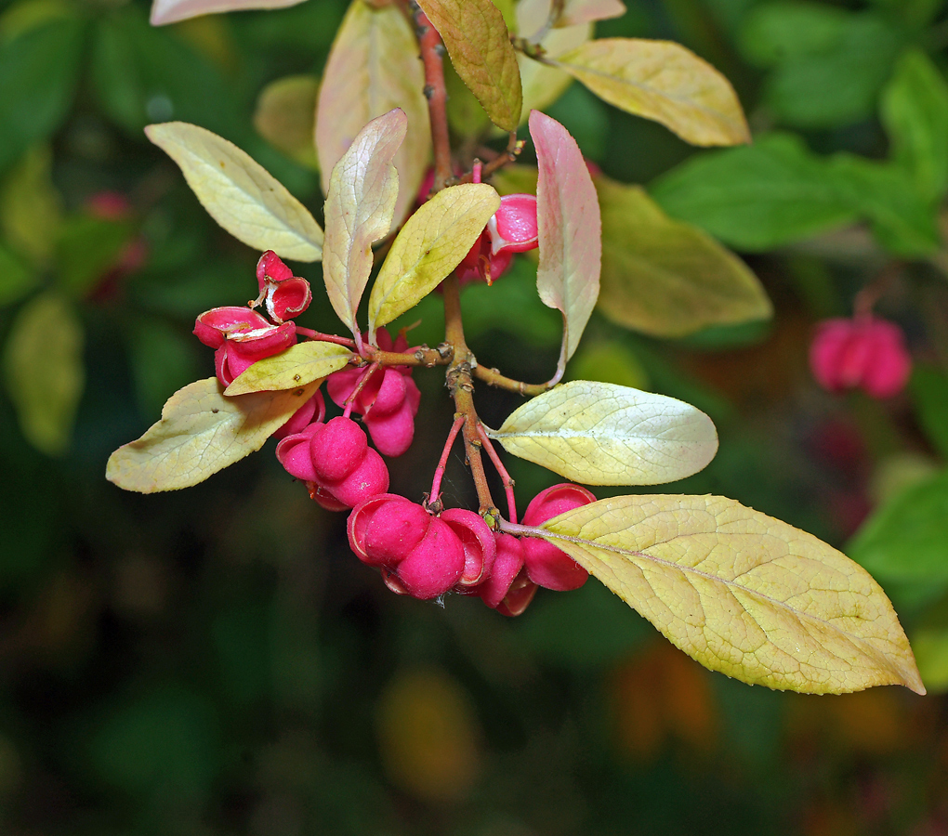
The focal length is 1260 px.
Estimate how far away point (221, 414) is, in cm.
15.5
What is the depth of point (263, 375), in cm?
14.6
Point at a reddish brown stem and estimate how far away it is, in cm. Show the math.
Position in the image: (436, 97)
Edge pixels: (419, 9), (443, 186)
Apparent size = √((443 - 419)² + (186 - 9)²) = 179 px
True size ≈ 2.5 cm
Depth = focal length · true size / apparent size = 1260 · 2.5 / 179 = 17.6 cm
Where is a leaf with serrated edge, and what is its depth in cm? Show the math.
Position in the image: (743, 592)
Edge pixels: (560, 515), (915, 668)
Apparent size = √((915 - 560)² + (668 - 515)²) = 387 px
True size ≈ 4.5 cm
Depth = focal length · true size / apparent size = 1260 · 4.5 / 387 = 14.7 cm
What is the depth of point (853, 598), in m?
0.145
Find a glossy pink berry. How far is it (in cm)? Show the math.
Position in the image: (544, 552)
Edge pixels: (550, 589), (557, 484)
Apparent size = √((557 - 550)² + (589 - 484)²) = 105 px
True size ≈ 1.3 cm
Depth = focal length · true size / apparent size = 1260 · 1.3 / 105 = 15.6 cm
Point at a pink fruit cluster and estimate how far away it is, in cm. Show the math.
Position in the image: (464, 551)
Edge pixels: (349, 542), (585, 571)
Apparent size = √((585 - 349)² + (571 - 542)²) = 238 px
True size ≈ 2.8 cm
Depth = focal length · true size / apparent size = 1260 · 2.8 / 238 = 14.8 cm
